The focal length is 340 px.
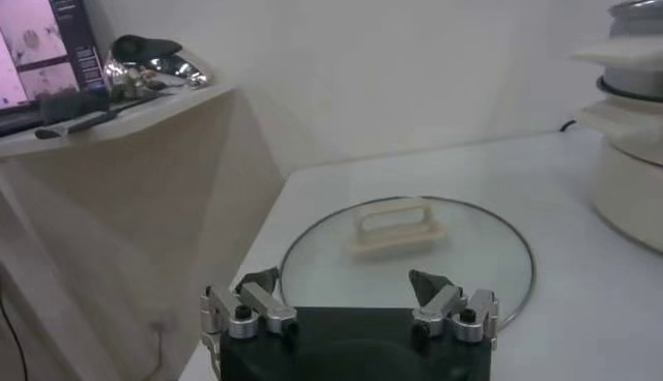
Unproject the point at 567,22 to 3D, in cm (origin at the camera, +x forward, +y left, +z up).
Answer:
(56.6, -39.4, 28.5)

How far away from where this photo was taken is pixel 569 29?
1.872ft

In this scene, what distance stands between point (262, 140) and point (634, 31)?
1.930 ft

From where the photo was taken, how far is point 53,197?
0.83 m

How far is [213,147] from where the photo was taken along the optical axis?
0.73 m

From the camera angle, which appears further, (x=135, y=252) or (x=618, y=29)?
(x=135, y=252)

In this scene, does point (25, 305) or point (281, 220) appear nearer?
point (281, 220)

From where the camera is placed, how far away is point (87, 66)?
24.88 inches

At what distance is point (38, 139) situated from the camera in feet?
1.25

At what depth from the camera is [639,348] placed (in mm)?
254

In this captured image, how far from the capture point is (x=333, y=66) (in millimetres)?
637

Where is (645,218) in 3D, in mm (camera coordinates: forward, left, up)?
(324, -301, -26)

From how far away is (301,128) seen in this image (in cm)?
69.7

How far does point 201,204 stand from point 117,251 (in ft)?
0.97

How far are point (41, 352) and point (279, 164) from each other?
956 millimetres

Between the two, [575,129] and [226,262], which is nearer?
[575,129]

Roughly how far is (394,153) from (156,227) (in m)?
0.60
